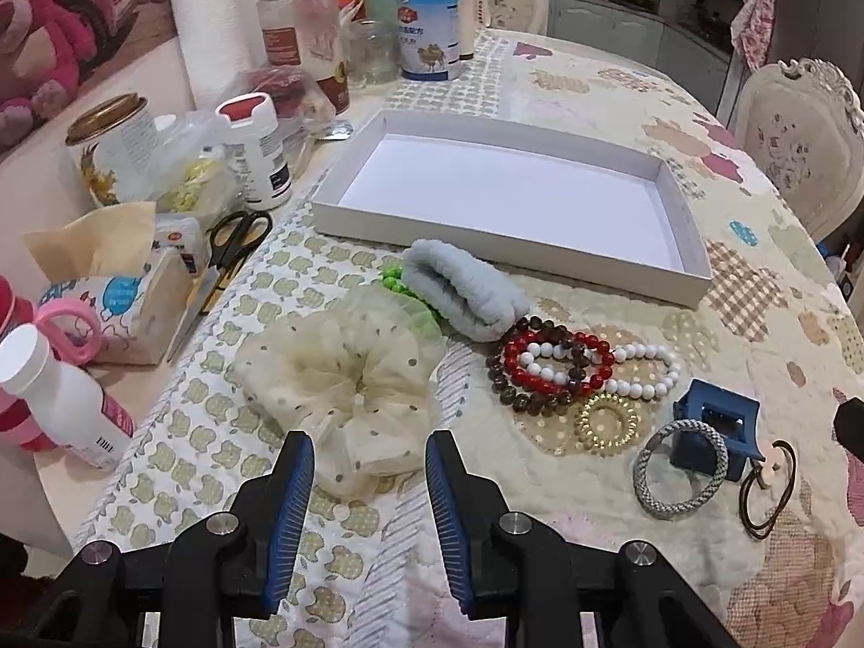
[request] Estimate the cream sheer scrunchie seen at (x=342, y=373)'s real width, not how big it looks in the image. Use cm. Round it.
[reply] About 10cm.
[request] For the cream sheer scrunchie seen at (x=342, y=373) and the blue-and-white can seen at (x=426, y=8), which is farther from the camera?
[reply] I'd go with the blue-and-white can.
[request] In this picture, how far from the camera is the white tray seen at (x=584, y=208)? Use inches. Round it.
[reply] It's 14in away.
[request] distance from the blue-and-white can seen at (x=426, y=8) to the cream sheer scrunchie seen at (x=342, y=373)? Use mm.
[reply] Approximately 575mm.
